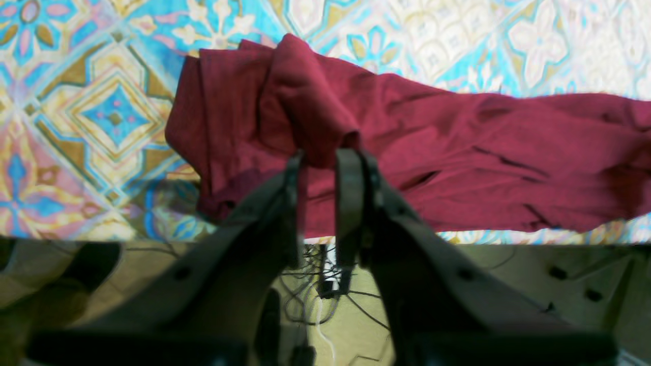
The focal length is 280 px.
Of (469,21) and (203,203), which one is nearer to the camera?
(203,203)

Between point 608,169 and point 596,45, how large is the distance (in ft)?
0.468

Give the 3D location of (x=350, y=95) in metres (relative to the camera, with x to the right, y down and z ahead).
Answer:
(0.016, -0.072, 0.219)

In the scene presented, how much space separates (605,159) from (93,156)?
47.8cm

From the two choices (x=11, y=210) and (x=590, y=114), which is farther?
(x=590, y=114)

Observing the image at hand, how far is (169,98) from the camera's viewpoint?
197 mm

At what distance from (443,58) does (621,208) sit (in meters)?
0.300

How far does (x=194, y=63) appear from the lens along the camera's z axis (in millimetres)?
193

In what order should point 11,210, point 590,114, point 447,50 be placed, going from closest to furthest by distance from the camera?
point 11,210
point 447,50
point 590,114

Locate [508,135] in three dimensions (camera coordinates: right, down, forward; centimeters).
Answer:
(16.6, -4.7, 25.6)

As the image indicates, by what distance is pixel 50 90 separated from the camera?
178 millimetres

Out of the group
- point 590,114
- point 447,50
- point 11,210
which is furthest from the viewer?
point 590,114

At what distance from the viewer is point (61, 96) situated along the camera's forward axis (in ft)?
0.592

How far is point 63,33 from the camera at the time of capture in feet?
0.575

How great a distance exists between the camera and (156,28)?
0.619ft

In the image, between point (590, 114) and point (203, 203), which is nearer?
point (203, 203)

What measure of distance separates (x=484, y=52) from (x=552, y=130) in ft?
0.338

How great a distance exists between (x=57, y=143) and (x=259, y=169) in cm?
13.5

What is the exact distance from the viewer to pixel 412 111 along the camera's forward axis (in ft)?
0.748

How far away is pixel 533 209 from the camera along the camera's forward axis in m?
0.299

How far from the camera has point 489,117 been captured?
24.6cm

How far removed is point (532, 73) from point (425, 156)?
0.173 m

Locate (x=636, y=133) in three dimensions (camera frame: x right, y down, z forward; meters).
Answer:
(0.342, -0.059, 0.302)
